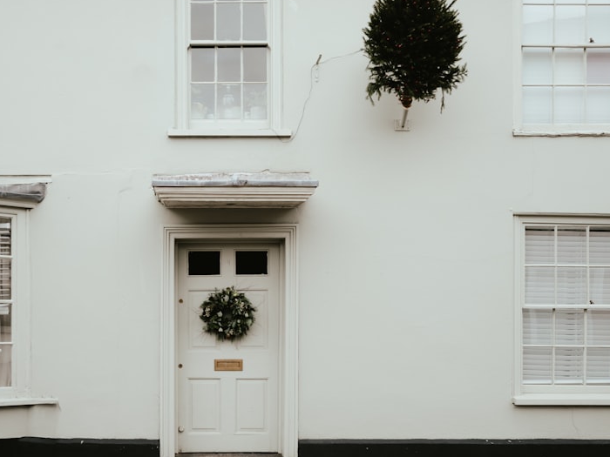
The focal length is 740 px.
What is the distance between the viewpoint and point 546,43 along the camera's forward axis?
8217 mm

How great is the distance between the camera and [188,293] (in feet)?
26.6

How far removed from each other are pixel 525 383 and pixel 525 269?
1.22 metres

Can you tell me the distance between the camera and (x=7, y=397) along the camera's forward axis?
25.0 ft

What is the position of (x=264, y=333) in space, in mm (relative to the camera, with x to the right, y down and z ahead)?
(-446, 1153, 8132)

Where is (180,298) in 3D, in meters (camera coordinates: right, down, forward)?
(-1.36, 0.76, 8.10)

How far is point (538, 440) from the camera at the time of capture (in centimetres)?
799

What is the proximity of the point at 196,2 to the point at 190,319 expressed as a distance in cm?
344

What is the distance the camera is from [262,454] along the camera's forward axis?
316 inches

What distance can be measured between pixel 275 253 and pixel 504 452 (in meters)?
3.19

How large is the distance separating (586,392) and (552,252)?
154cm

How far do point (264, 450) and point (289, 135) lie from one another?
3.41 meters

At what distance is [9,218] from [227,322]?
8.36ft

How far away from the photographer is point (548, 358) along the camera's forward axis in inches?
322

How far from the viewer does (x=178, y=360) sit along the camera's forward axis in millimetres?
8038

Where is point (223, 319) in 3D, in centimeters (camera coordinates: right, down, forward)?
(-88, 97, 798)

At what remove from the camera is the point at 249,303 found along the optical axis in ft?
26.5

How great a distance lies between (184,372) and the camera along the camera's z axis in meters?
8.04
